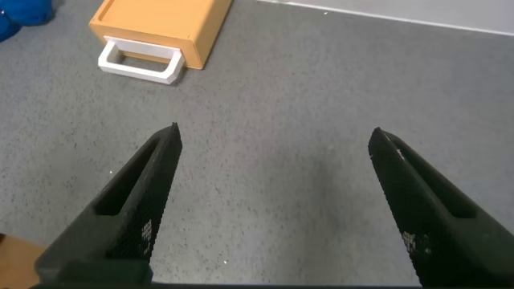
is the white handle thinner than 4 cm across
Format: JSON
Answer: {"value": false}
